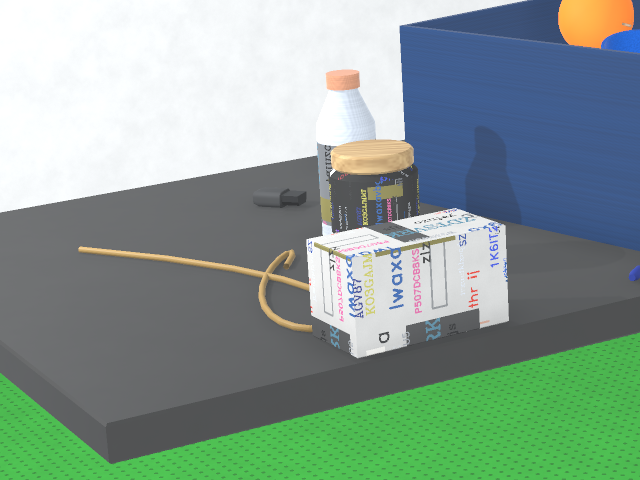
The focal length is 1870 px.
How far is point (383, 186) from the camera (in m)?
1.54
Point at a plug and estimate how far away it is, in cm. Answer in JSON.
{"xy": [278, 197], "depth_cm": 180.8}
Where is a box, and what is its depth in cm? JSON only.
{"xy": [407, 281], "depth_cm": 138.0}
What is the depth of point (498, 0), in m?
4.67
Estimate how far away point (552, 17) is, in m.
1.89
